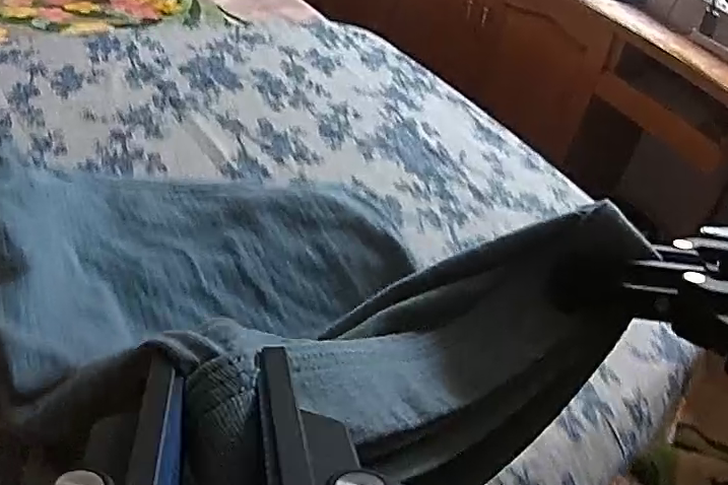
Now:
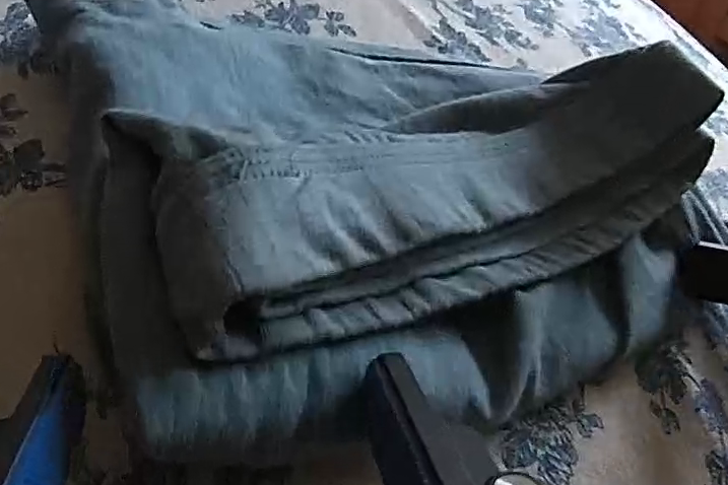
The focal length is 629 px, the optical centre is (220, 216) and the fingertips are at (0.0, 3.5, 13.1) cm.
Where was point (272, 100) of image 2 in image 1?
[92, 230]
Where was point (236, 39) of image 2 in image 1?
[73, 187]
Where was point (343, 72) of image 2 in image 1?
[147, 204]
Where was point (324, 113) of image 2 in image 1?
[128, 235]
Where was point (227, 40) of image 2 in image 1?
[67, 189]
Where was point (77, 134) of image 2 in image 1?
out of view
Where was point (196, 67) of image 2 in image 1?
[41, 212]
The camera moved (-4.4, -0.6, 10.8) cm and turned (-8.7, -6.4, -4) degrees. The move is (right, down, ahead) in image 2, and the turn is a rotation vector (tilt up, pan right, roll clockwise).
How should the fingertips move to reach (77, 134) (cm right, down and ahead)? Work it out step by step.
In image 1: out of view, so can't triangulate
Depth ≈ 16.9 cm
Right of the camera = (x - centre x) * depth / focal length = (77 - 220) * 16.9 / 629 = -3.8 cm
Down from the camera = (y - centre y) * depth / focal length = (134 - 216) * 16.9 / 629 = -2.2 cm
Offset = (right, down, depth) - fingertips = (-3.8, -2.2, 16.9) - (0.0, 3.5, 13.1) = (-3.8, -5.7, 3.8) cm
Is that point where the fingertips would close? no
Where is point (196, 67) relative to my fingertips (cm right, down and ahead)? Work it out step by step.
In image 1: (41, 212)
Lens distortion: too large to triangulate
Depth ≈ 17.7 cm
Right of the camera = (x - centre x) * depth / focal length = (196 - 220) * 17.7 / 629 = -0.7 cm
Down from the camera = (y - centre y) * depth / focal length = (67 - 216) * 17.7 / 629 = -4.2 cm
Offset = (right, down, depth) - fingertips = (-0.7, -4.2, 17.7) - (0.0, 3.5, 13.1) = (-0.7, -7.7, 4.6) cm
Is that point where the fingertips would close? no
